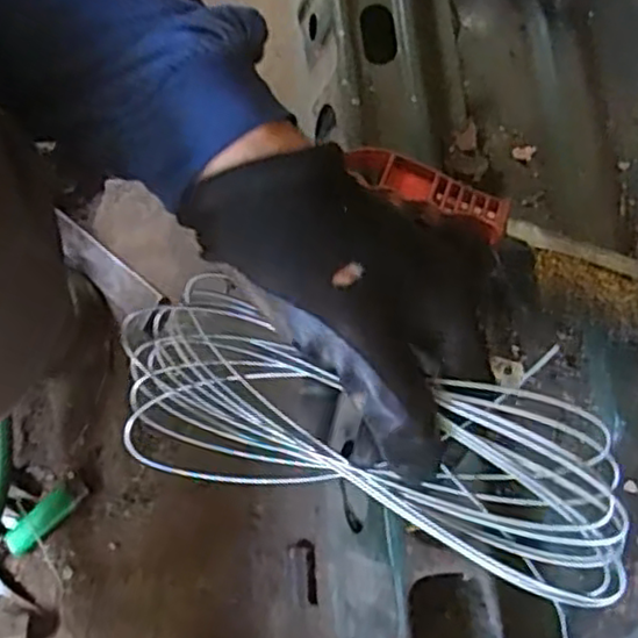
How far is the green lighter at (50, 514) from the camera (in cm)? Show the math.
Edge pixels: (6, 552), (83, 484)
Physical span ≈ 8.4 cm
Span in pixels = √((83 − 6)² + (552 − 484)²) = 103 px
Focal length ≈ 760 px
Depth = focal length × physical span ÷ span in pixels = 760 × 8.4 ÷ 103 = 62.0 cm
